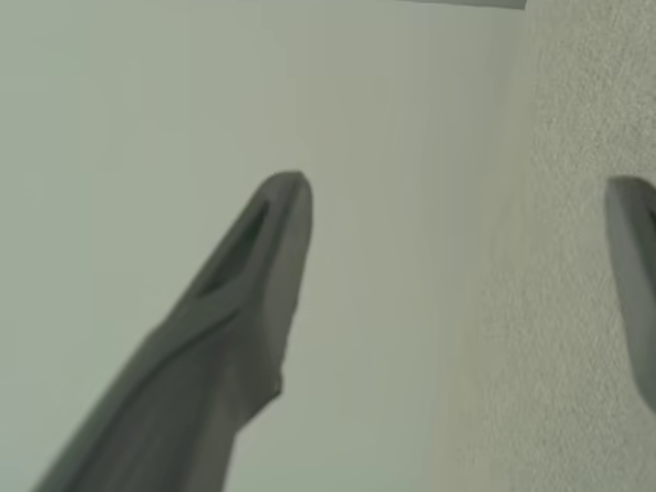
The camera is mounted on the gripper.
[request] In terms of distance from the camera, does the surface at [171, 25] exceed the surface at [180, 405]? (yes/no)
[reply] yes
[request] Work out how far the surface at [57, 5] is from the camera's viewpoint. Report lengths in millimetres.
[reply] It's about 473 millimeters away.
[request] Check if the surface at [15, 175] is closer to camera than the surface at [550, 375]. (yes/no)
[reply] no
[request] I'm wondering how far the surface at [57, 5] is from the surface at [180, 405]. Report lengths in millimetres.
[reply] About 457 millimeters, straight-line.
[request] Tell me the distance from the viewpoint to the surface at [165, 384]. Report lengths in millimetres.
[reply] It's about 77 millimeters away.
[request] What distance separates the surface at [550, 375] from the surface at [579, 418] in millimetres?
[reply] Roughly 43 millimeters in a straight line.
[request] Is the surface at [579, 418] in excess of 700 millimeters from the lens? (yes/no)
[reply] no
